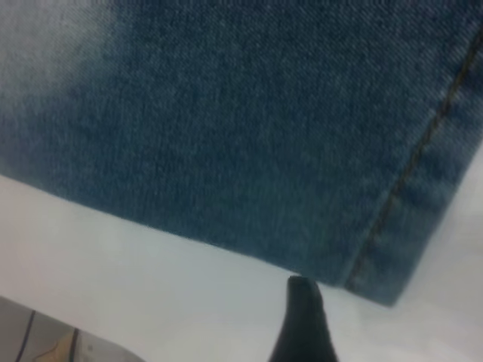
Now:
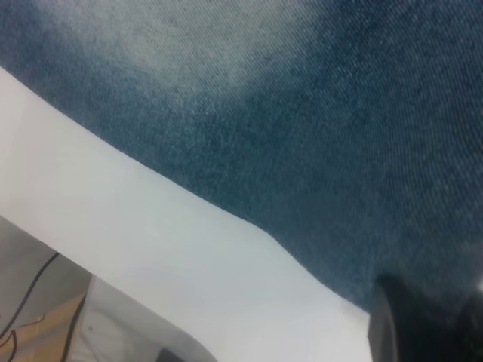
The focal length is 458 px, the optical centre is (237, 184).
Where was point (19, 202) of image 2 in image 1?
out of view
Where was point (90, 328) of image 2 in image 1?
[90, 349]
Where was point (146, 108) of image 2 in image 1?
out of view
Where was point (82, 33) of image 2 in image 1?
out of view
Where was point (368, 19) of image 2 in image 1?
out of view
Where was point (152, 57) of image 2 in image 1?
out of view
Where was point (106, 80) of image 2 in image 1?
out of view
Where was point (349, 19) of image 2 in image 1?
out of view
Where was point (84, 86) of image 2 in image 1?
out of view
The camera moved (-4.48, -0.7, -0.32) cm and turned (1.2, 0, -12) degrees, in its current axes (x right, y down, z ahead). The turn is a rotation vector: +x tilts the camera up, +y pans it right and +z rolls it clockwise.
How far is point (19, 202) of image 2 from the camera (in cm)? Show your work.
In image 1: out of view, so can't triangulate
Depth by eye ≈ 22.4 cm
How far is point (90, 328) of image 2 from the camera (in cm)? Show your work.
In image 1: (90, 349)
Lens distortion: small
With the camera's turn undone = (90, 349) rotated by (-1.2, 0, 12) degrees = (57, 325)
Shift in x = 57 − 90 = -33 px
Pixels from centre = 57 − 237 = -180 px
Depth = (focal length × move right − pixels from centre × move ahead) / shift = (458 × (-4.48) − (-180) × (-0.32)) / (-33) = (-2051.84 − 57.6) / (-33) = -2109.44 / (-33) = 63.9 cm
